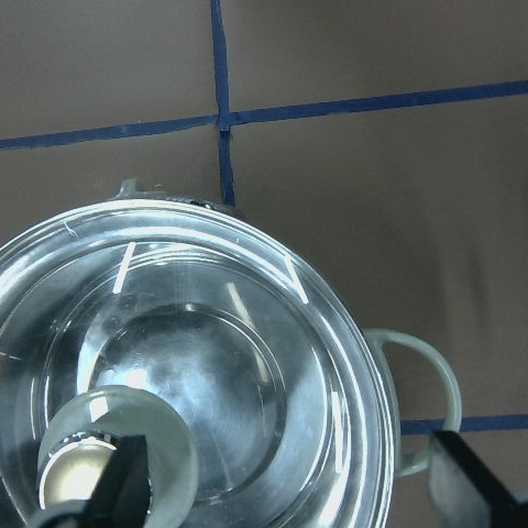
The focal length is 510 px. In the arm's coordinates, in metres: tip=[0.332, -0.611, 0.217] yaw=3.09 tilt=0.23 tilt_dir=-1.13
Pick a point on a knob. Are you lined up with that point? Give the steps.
Knob: pixel (79, 474)
Going straight down, the gripper lands at: (296, 386)
Error right in the image ≈ -0.078 m
Error up in the image ≈ -0.015 m
Image right, in the arm's axes = (cos(yaw), sin(yaw)) = (cos(3.09), sin(3.09)) = (-0.999, 0.052)
Image up, in the arm's axes = (-sin(yaw), cos(yaw)) = (-0.052, -0.999)
Move = error right × image right + error up × image up = -0.078 × (-0.999, 0.052) + (-0.015) × (-0.052, -0.999) = (0.079, 0.011) m
Goal = tip + move = (0.332, -0.611) + (0.079, 0.011) = (0.411, -0.600) m
Length of the move = √(0.079² + 0.011²) = 0.080 m
Lined up (within 0.02 m)? 0.080 ≥ 0.02, so no
